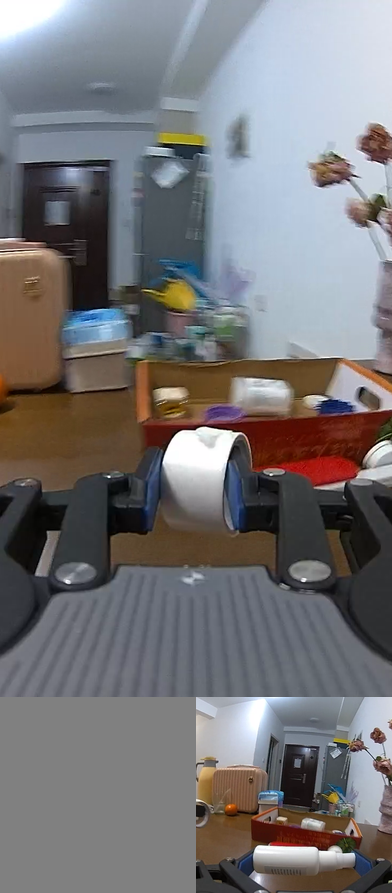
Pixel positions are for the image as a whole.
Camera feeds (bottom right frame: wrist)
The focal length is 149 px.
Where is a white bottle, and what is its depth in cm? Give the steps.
Position in the image: (292, 862)
Edge pixels: (303, 875), (304, 846)
Apparent size = sqrt((304 - 303)^2 + (875 - 846)^2) = 29 px
True size: about 2.3 cm
Distance = focal length * true size / apparent size = 149 * 2.3 / 29 = 11.8 cm
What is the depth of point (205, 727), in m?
2.590
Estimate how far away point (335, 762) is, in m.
3.056
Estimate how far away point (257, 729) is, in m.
2.575
